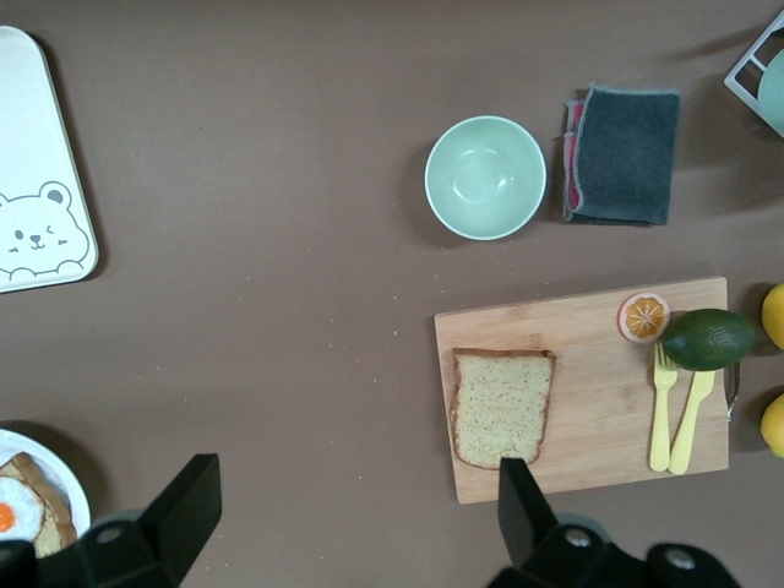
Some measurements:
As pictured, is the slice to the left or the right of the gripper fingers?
Right.
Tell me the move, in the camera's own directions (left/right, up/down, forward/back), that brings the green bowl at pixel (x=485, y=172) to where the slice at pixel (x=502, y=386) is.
25 millimeters right, 233 millimeters down and 28 millimeters forward.
